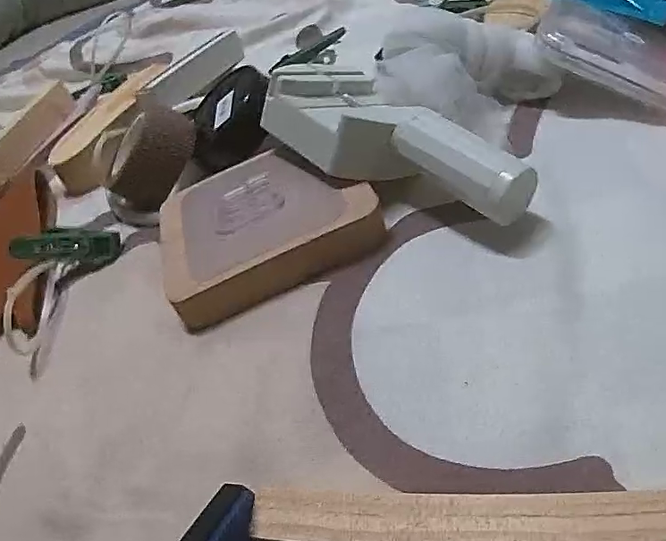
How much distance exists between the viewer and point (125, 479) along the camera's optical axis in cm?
14.0

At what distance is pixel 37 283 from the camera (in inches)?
8.36

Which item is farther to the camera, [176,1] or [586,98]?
[176,1]

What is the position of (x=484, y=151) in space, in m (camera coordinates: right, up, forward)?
(0.043, 0.035, 0.154)

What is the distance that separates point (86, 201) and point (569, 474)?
0.25m

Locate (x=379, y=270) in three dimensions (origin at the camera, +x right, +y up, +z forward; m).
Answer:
(0.014, 0.000, 0.167)

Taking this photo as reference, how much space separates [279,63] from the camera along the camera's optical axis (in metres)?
0.27

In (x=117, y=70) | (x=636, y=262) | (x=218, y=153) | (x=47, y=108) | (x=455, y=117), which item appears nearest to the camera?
(x=636, y=262)

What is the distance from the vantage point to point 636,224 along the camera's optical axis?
0.15 m

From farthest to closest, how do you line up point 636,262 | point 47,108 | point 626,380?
point 47,108, point 636,262, point 626,380

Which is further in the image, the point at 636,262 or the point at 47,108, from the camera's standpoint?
the point at 47,108

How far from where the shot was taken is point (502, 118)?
0.673 ft

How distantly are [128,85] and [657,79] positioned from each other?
274mm

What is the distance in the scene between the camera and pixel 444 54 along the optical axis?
19.6cm

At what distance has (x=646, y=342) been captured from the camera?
0.403ft

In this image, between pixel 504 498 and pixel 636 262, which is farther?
pixel 636 262

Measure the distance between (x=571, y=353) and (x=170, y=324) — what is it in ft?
0.41

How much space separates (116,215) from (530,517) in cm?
20.9

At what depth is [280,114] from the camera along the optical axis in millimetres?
193

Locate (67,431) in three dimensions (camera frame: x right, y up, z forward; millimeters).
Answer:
(-90, -47, 160)

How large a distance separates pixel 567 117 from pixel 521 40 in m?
0.04

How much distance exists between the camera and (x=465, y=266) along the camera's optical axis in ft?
0.52

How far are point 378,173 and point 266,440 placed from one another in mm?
91
